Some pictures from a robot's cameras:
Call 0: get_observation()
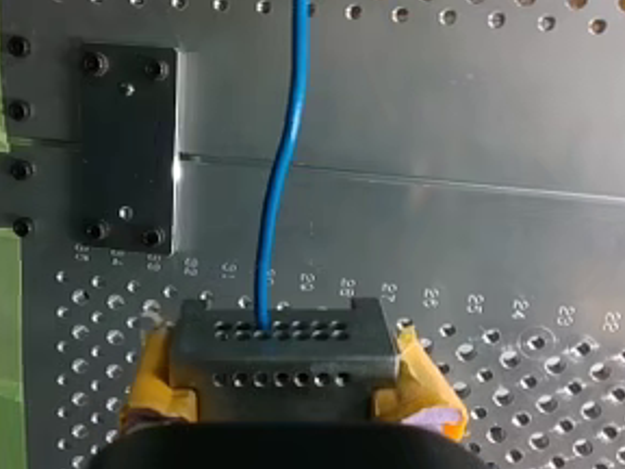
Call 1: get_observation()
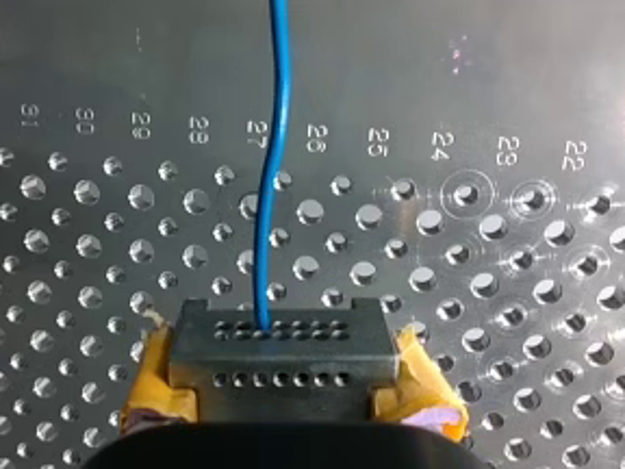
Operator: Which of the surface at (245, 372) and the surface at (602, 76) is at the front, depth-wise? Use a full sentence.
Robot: The nearer to the camera, of the surface at (245, 372) and the surface at (602, 76), is the surface at (245, 372).
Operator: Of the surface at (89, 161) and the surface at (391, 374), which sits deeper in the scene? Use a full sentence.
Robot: Of the surface at (89, 161) and the surface at (391, 374), the more distant from the viewpoint is the surface at (89, 161).
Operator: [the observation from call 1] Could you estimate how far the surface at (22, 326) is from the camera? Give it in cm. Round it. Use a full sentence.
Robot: The estimated depth of the surface at (22, 326) from the camera is 24 centimeters.
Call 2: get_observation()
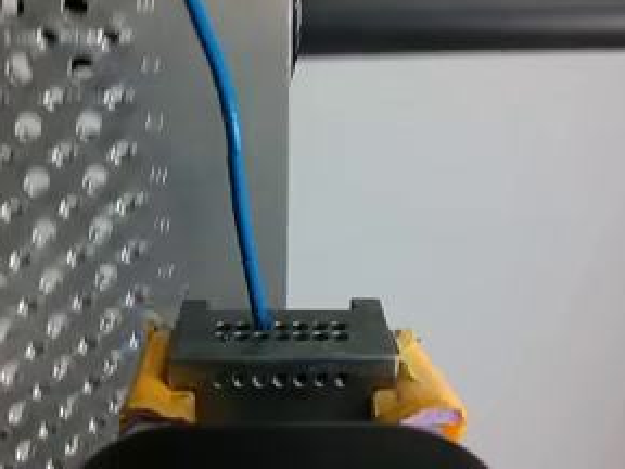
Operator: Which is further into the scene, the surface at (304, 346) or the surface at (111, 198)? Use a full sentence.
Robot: Of the surface at (304, 346) and the surface at (111, 198), the more distant from the viewpoint is the surface at (111, 198).
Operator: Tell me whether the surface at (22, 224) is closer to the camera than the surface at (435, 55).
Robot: Yep
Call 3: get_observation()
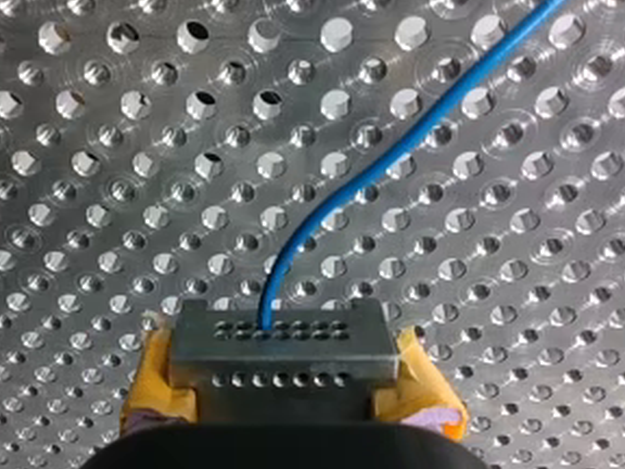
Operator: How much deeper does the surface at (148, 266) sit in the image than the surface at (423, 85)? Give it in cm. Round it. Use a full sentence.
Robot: The surface at (148, 266) is farther from the camera than the surface at (423, 85) by 4 centimeters.
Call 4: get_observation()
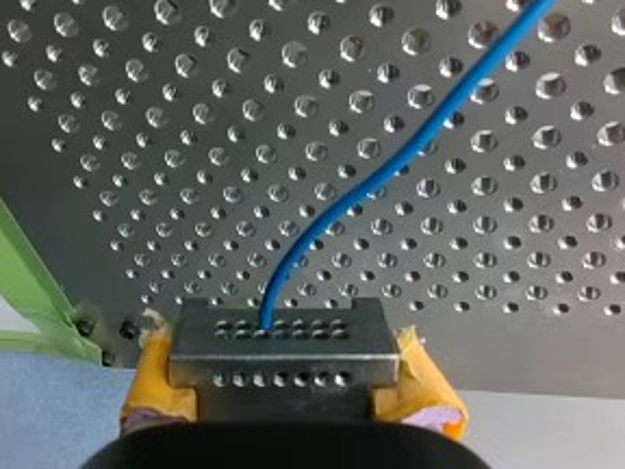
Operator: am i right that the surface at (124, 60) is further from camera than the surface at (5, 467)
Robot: Nope
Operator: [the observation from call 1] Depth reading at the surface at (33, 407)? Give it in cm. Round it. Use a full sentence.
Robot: Measured from the camera, the surface at (33, 407) is 25 centimeters away.
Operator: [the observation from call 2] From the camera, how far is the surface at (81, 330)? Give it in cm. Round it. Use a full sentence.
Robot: Along the camera's viewing axis, the surface at (81, 330) is 25 centimeters out.
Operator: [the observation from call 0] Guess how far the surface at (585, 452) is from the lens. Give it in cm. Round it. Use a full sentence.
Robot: The distance between the camera and the surface at (585, 452) comes out to 32 centimeters.
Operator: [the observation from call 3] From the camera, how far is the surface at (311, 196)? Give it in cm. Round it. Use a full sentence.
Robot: The camera sees the surface at (311, 196) at a depth of 21 centimeters.
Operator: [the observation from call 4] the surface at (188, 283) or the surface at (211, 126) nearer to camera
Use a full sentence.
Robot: Between the surface at (188, 283) and the surface at (211, 126), the one more in the foreground is the surface at (211, 126).
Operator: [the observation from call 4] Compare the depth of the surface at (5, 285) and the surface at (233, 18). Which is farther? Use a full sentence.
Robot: Comparing how far the surface at (5, 285) and the surface at (233, 18) are from the camera, the farther is the surface at (5, 285).
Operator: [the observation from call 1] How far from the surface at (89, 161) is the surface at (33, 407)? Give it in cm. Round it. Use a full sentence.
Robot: The actual distance between the surface at (33, 407) and the surface at (89, 161) is close to 10 centimeters.
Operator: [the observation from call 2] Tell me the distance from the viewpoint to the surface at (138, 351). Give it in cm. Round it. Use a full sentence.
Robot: Relative to the camera, the surface at (138, 351) sits at a depth of 26 centimeters.
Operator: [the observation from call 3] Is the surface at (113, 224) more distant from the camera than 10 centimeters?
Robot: Yep
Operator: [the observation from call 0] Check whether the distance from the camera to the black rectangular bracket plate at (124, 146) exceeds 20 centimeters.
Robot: Yep
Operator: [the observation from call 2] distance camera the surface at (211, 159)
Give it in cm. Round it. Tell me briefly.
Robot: The surface at (211, 159) sits 24 centimeters from the camera.
